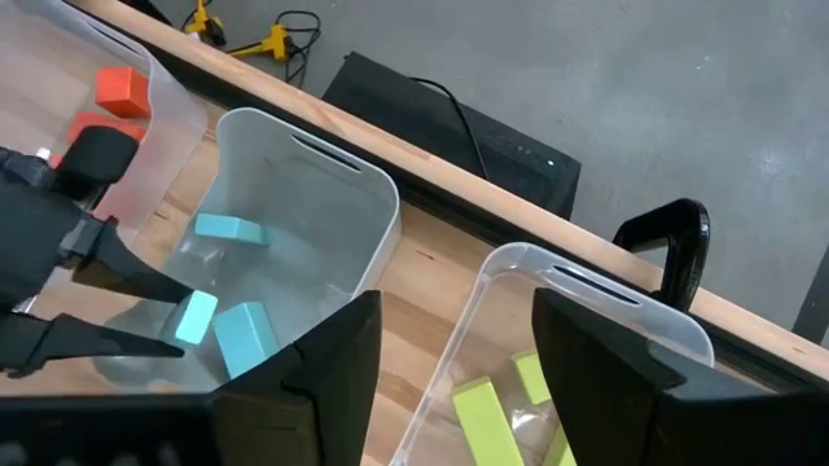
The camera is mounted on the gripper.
<question>For an observer opposite the camera and looking at it, does the blue block seen at [246, 337] appear to the right of the yellow-green block seen at [487, 432]?</question>
<answer>Yes.</answer>
<question>A stop to keep the blue block seen at [246, 337] from being dragged toward the gripper should go on which side of the blue block seen at [246, 337], left or right, in the camera's view?</question>
<answer>Right.</answer>
<question>If your eyes travel down the frame, which of the blue block seen at [246, 337] or the yellow-green block seen at [487, 432] is the final one they meet?</question>
<answer>The yellow-green block.</answer>
